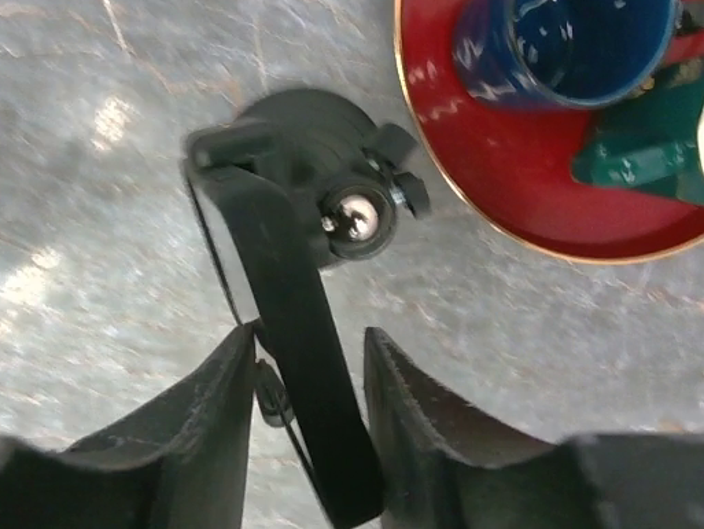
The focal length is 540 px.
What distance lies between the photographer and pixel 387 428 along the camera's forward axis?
103mm

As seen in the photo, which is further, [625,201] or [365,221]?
[625,201]

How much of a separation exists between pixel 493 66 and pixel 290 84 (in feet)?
0.388

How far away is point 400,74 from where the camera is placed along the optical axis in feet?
1.018

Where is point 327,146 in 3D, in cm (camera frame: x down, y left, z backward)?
(-7.1, 1.5, -32.3)

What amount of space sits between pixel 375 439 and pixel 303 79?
0.256 meters

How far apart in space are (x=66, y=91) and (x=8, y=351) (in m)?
0.163

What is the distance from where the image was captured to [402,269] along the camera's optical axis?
36.0cm

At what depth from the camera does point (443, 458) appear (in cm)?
6.1

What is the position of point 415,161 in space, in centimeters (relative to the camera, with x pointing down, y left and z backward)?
(-6.6, -4.0, -34.8)

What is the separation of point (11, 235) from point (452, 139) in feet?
0.910

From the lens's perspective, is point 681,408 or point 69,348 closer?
point 69,348

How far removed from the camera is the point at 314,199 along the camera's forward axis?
16.5cm

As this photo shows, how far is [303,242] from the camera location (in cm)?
10.6

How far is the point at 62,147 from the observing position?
305mm

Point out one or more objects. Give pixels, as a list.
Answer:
- phone stand (323,165)

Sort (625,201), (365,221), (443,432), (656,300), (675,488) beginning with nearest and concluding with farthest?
(675,488) → (443,432) → (365,221) → (625,201) → (656,300)

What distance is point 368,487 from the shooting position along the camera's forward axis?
0.110 m
